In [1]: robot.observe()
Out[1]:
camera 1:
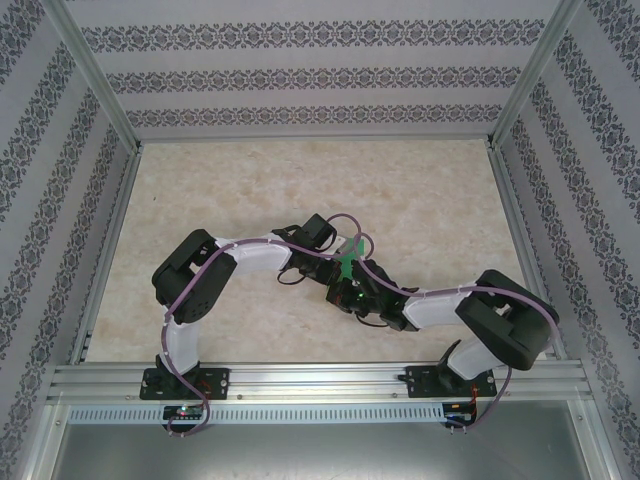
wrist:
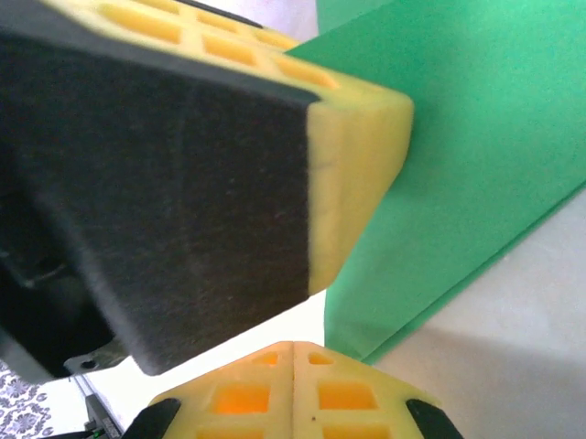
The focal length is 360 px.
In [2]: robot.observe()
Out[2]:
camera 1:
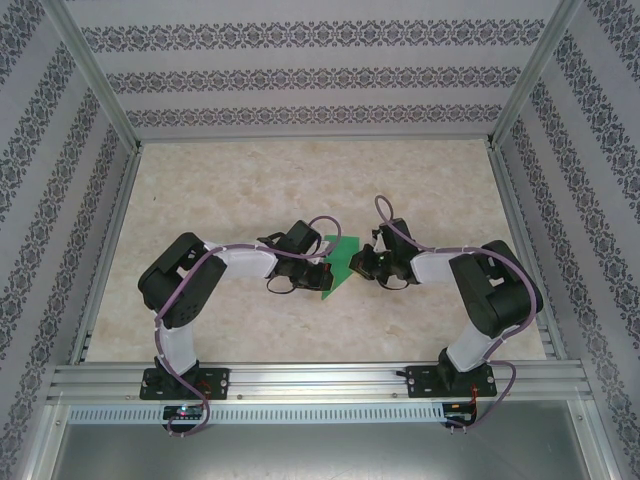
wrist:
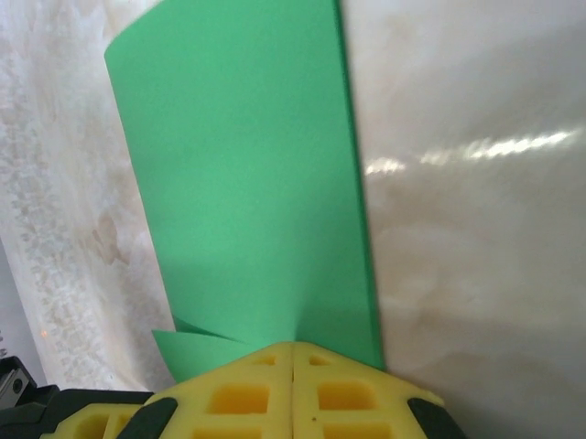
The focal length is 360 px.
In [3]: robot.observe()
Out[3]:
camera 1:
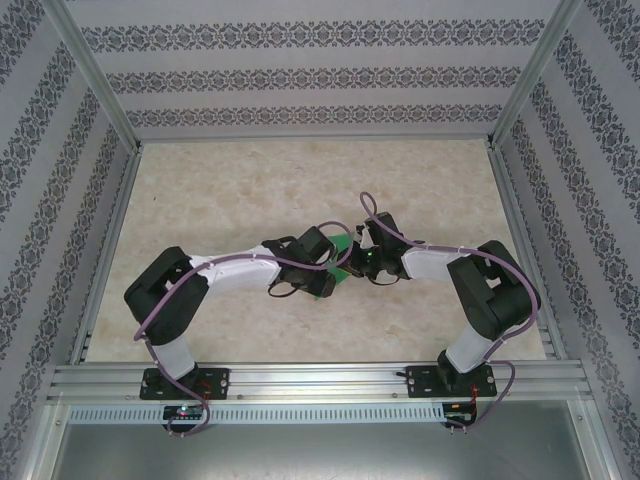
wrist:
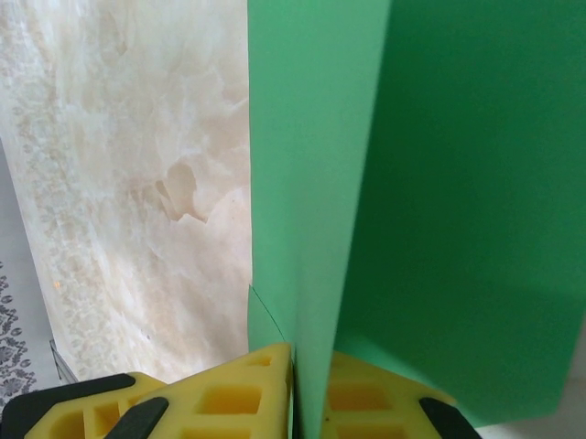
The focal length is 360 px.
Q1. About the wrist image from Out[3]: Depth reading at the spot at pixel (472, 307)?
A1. 7.9 cm

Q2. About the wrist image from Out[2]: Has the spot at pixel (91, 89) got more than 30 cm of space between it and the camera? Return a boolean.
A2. false

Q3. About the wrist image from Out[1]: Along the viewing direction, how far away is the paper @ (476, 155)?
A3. 7.1 cm

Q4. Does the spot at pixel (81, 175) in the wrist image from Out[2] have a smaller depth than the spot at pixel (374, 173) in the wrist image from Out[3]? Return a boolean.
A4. false

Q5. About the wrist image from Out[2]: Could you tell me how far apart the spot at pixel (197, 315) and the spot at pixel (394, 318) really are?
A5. 8.2 cm

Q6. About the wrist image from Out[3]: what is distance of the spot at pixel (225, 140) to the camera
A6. 13.1 cm

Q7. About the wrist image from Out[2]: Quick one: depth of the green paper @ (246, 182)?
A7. 9.2 cm

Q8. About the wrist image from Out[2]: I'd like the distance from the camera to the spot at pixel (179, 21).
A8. 9.6 cm

